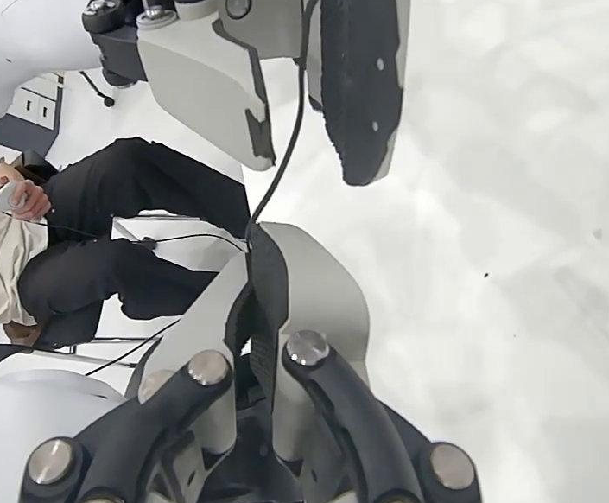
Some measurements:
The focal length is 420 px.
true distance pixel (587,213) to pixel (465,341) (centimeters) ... 8.5
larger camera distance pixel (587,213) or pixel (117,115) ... pixel (117,115)
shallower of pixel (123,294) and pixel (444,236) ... pixel (444,236)
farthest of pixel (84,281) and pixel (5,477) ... pixel (84,281)
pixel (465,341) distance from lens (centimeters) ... 22.6
